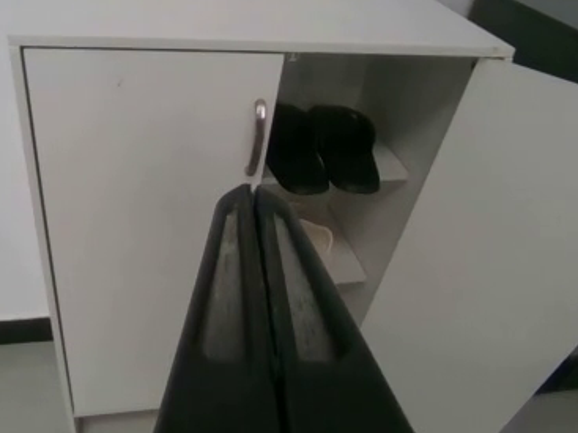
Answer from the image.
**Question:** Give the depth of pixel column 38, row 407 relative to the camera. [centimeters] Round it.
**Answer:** approx. 103 cm

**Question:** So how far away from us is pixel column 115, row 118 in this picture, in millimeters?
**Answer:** approx. 534 mm

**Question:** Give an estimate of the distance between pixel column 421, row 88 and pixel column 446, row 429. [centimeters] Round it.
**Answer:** approx. 60 cm

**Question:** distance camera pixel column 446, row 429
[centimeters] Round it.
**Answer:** approx. 98 cm

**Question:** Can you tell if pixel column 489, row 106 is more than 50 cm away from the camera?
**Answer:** yes

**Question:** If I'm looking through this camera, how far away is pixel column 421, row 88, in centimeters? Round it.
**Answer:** approx. 79 cm

